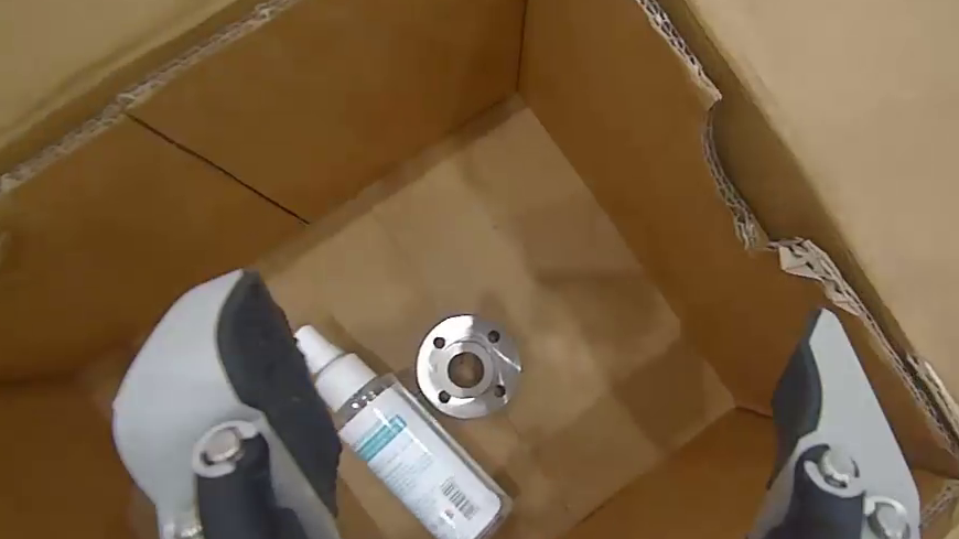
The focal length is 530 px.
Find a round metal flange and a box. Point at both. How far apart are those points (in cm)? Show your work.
Round metal flange: pixel (466, 365), depth ≈ 28.8 cm
Box: pixel (409, 144), depth ≈ 27.8 cm
Difference in the image plane ≈ 12.1 cm
Depth difference = 28.8 - 27.8 = 1.0 cm
Total distance = √(difference in the image plane² + depth difference²) = √(12.1² + 1.0²) = 12.1 cm
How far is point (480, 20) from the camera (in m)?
0.210
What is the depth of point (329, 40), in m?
0.169
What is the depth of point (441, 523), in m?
0.251
